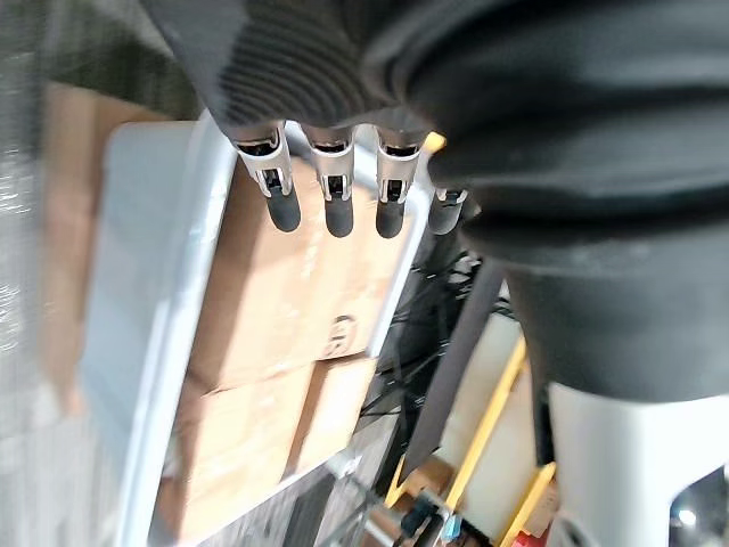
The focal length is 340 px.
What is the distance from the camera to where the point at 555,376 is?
6.9cm

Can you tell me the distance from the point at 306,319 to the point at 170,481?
0.24 meters

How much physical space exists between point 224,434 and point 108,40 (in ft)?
2.02

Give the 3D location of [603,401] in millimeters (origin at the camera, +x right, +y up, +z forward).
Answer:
(41, -21, 62)

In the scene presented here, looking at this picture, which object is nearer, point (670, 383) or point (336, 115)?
point (670, 383)

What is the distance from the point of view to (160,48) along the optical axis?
0.58 meters

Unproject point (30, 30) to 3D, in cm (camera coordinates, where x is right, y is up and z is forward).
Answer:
(-47.6, 35.1, 45.2)

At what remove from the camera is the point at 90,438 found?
2.454 ft

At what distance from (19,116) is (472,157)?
70.6cm

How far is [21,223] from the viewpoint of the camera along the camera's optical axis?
0.53 m

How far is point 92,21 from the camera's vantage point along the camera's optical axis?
50.1 cm

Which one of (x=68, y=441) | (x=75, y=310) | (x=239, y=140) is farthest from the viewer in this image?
(x=68, y=441)

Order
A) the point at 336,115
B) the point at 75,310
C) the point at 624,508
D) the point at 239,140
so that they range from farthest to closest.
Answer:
the point at 75,310
the point at 239,140
the point at 336,115
the point at 624,508

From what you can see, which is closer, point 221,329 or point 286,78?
point 286,78

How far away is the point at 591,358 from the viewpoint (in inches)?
2.38

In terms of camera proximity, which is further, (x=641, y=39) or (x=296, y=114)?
(x=296, y=114)

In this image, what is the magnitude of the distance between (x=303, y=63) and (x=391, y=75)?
0.02 m

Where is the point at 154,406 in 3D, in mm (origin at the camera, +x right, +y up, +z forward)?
(-215, -117, 333)

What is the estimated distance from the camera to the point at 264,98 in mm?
83

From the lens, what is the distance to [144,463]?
1.138ft

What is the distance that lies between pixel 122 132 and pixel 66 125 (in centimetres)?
12.3

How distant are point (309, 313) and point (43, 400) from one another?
24.54 inches

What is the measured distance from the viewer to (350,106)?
0.269 feet
